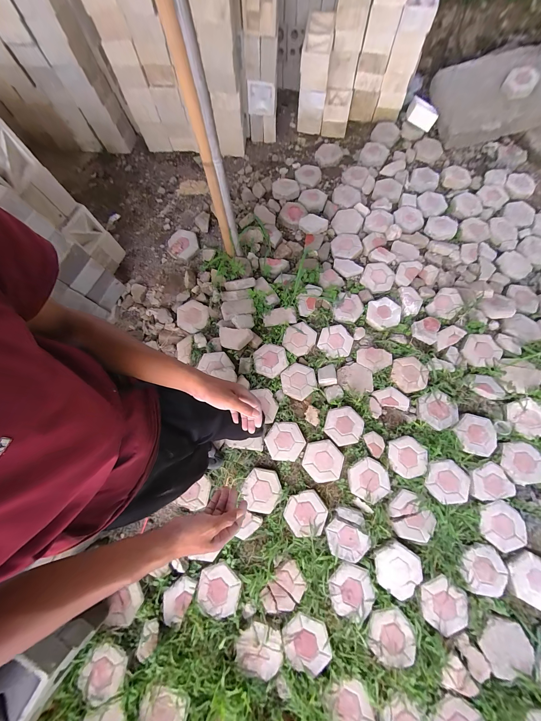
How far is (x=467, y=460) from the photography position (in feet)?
4.124

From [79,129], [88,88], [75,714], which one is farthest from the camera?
[79,129]

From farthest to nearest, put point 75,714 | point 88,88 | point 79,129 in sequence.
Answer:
1. point 79,129
2. point 88,88
3. point 75,714

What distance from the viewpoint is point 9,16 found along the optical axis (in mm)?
1308

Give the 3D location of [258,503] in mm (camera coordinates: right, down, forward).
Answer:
(-59, 727, 1232)

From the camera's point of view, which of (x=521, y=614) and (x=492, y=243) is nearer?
(x=521, y=614)

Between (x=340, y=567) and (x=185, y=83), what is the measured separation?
6.895ft

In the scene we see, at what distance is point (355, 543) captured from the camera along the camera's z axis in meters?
1.155

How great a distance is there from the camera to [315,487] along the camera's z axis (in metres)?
1.267

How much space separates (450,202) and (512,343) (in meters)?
1.219

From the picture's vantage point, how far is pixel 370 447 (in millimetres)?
1296

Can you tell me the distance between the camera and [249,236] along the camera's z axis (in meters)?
1.693

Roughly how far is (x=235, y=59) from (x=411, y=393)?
2292 mm

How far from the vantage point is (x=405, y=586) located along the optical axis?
42.50 inches

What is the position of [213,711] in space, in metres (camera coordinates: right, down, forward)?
(-0.229, 1.399, 0.969)

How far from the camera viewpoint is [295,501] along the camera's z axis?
1222mm

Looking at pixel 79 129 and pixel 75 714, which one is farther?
pixel 79 129

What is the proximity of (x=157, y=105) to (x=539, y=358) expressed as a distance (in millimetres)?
2863

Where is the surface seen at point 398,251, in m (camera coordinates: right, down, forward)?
(0.888, -0.752, 1.679)

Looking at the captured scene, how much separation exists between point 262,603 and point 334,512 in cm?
50.6

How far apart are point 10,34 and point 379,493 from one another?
3.223 metres

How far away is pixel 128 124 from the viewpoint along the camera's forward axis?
1.839 metres

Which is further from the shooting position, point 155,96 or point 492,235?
point 492,235
